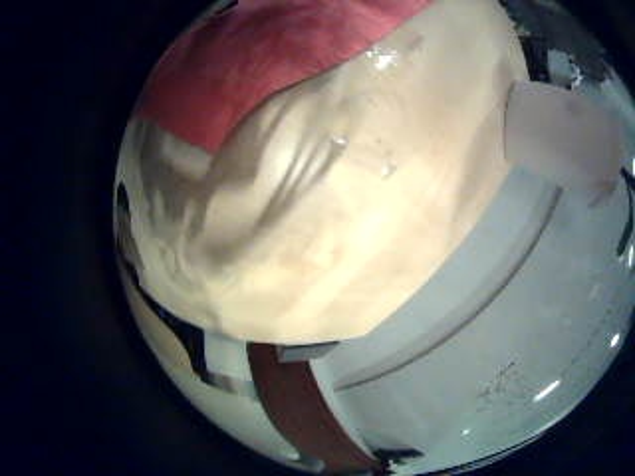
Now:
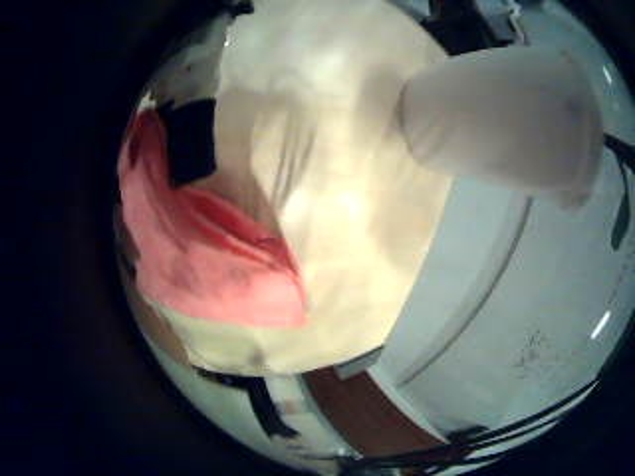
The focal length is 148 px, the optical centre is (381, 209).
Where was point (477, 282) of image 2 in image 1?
[462, 305]
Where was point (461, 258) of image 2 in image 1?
[454, 277]
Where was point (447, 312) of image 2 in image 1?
[419, 328]
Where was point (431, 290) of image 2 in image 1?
[411, 301]
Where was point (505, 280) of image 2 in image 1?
[490, 310]
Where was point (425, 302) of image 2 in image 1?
[399, 311]
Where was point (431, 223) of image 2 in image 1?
[481, 209]
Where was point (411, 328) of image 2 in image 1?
[372, 334]
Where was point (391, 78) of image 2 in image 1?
[509, 78]
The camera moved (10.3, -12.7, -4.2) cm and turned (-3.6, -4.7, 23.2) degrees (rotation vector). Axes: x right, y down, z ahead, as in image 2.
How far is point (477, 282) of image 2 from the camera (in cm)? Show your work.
Same point in image 1: (462, 305)
Lens distortion: too large to triangulate
Depth by eye ~ 58.2 cm
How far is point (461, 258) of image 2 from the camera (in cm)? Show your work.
Same point in image 1: (454, 277)
Lens distortion: too large to triangulate
Depth by eye ~ 65.5 cm
